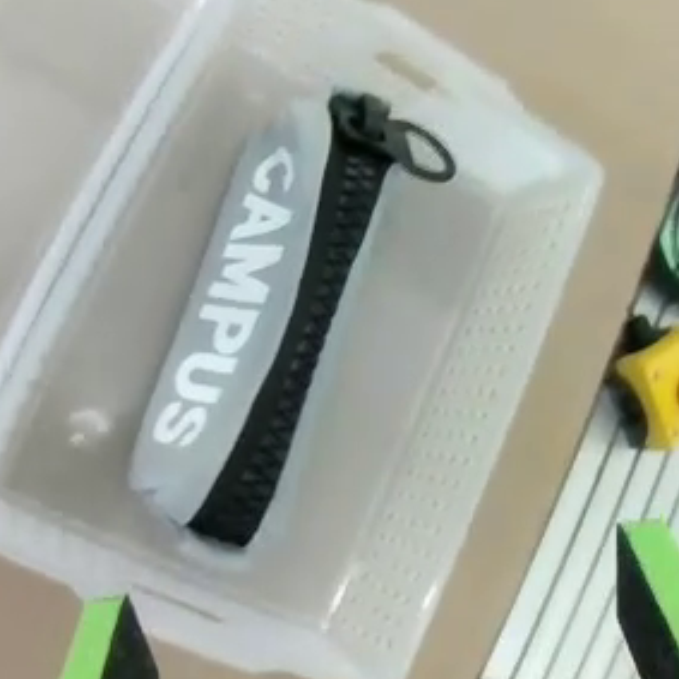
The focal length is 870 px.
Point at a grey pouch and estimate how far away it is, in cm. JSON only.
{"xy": [226, 401], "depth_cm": 36.2}
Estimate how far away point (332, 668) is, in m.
0.38
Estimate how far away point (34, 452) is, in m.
0.40
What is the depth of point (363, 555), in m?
0.45
